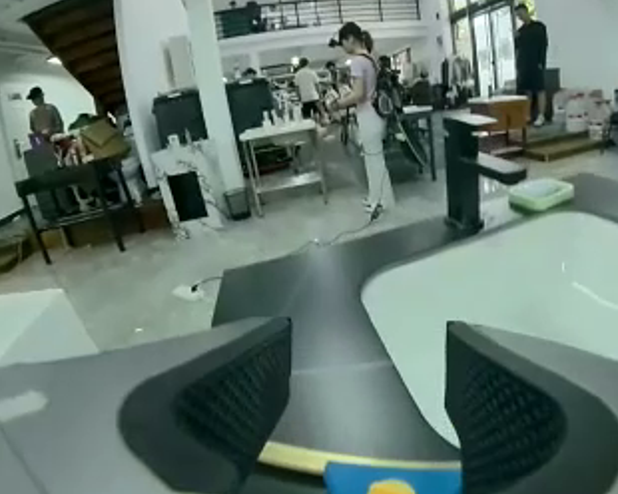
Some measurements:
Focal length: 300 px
Give me the depth of the spot at (192, 96). Answer in cm. No need to be exact. Say it as you would aloud. Two hundred eighty-eight centimetres
Which one is more in the foreground, the spot at (98, 244) or the spot at (242, 281)? The spot at (242, 281)
the spot at (339, 323) further than 23 centimetres from cam Yes
Is the spot at (126, 158) nearer than 200 centimetres to the camera or not? No
I want to know how far the spot at (136, 230) is from the camera. Answer in cm. No need to be exact. Say it as you would aloud. Three hundred twenty-nine centimetres
